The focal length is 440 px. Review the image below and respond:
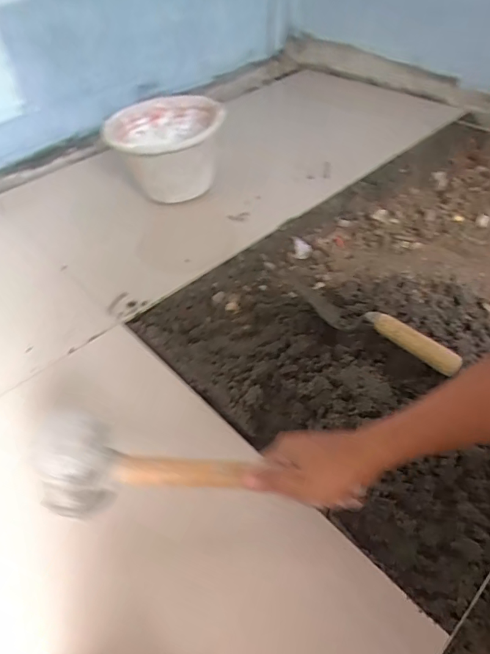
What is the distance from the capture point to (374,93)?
1.26 metres

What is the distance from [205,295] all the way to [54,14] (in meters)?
0.79

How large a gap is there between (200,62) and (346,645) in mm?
1470

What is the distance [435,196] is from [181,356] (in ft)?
2.42

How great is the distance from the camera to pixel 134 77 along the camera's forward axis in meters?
1.17

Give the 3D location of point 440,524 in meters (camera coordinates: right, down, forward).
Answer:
(0.221, 0.223, 0.495)

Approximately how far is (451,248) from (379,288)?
20.7 centimetres

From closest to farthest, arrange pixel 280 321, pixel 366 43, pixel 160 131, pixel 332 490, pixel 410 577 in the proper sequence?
pixel 332 490 < pixel 410 577 < pixel 280 321 < pixel 160 131 < pixel 366 43

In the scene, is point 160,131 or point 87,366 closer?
point 87,366

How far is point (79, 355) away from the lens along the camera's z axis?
662mm

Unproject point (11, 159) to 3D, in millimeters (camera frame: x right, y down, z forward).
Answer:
(-597, -429, 1117)

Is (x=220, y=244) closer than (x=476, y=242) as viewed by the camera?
No

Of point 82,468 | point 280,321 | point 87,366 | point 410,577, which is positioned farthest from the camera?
point 280,321

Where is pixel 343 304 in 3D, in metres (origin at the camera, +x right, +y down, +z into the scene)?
(0.169, -0.038, 0.747)

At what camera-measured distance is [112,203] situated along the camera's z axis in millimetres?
980

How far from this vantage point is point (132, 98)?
1.20 m

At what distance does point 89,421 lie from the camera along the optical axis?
38.8 cm

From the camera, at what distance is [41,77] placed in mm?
1072

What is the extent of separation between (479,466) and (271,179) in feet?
3.40

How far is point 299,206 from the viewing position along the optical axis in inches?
46.72

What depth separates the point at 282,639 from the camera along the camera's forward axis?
81.2cm

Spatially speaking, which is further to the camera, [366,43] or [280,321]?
[366,43]

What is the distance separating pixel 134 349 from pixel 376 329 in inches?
14.31
